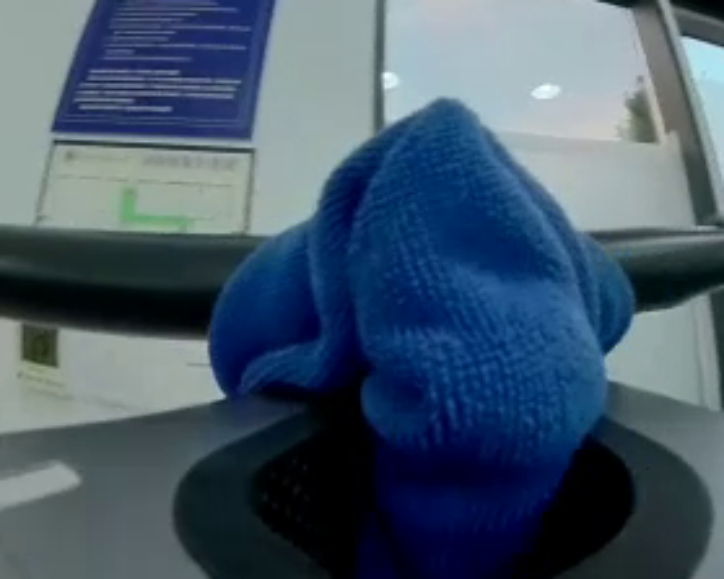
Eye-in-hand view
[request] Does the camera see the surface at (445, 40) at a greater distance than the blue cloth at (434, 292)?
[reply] Yep
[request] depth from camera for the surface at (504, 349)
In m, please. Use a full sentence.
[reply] Seen from the camera, the surface at (504, 349) lies at a depth of 0.066 meters.
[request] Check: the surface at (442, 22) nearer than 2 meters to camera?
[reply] Yep
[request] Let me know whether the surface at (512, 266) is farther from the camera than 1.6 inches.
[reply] Yep
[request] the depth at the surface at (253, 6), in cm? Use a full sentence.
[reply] The surface at (253, 6) appears at a camera distance of 47.4 centimeters.
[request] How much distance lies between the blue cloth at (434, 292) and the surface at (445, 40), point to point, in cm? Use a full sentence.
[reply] The real-world distance between the blue cloth at (434, 292) and the surface at (445, 40) is approximately 106.3 centimeters.
